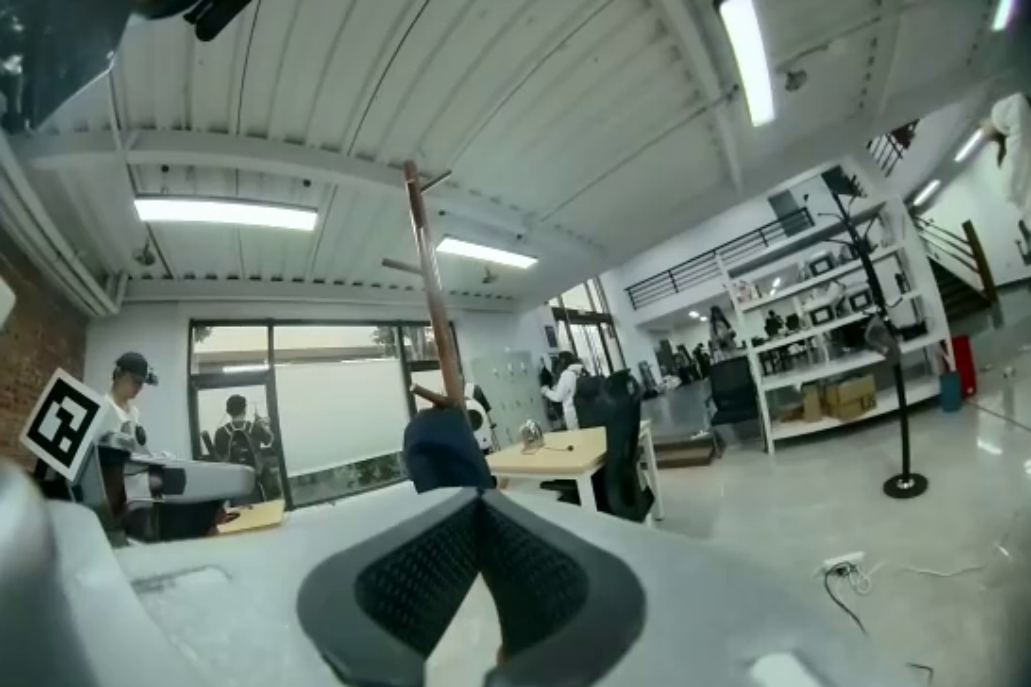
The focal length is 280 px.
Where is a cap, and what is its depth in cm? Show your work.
Location: (444, 450)
Edge pixels: (404, 439), (474, 437)
Size in pixels = √((474 − 404)² + (439 − 437)²) = 70 px
Physical size ≈ 10.8 cm
Distance = focal length × physical size ÷ size in pixels = 280 × 10.8 ÷ 70 = 43.2 cm
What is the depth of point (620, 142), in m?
1.896
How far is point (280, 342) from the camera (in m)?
2.901
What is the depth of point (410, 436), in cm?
41.8
